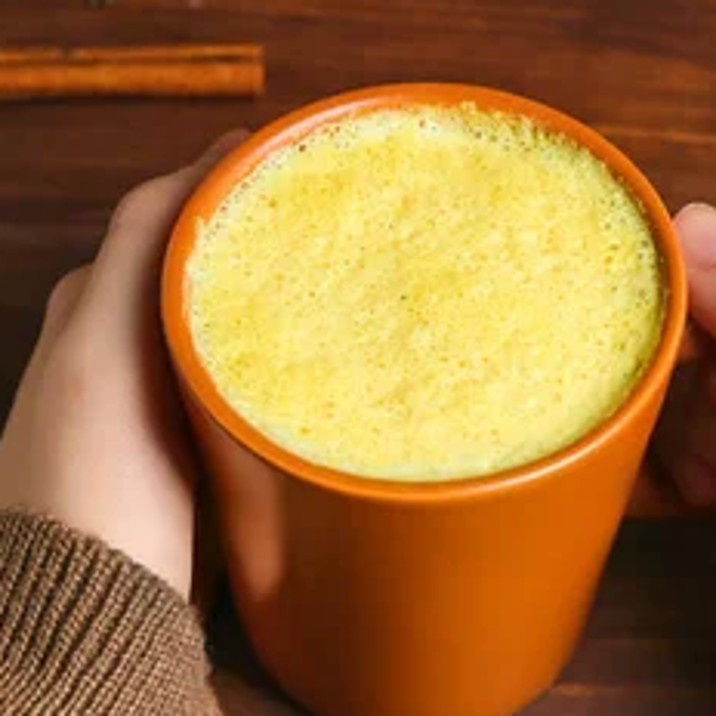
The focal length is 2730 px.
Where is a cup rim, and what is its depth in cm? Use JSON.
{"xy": [350, 109], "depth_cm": 46.1}
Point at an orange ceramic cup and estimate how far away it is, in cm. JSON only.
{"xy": [412, 547], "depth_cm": 43.2}
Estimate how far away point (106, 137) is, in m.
0.57
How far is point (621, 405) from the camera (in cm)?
42.8
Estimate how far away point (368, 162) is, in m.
0.46
